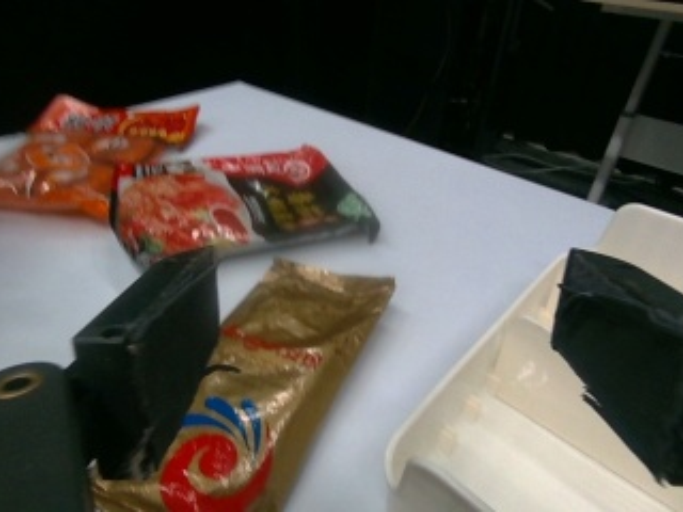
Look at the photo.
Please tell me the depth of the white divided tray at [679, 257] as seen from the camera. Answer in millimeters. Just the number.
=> 270
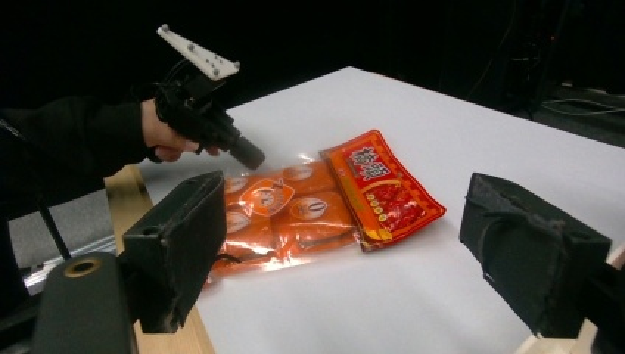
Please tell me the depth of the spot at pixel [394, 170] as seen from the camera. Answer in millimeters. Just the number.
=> 360
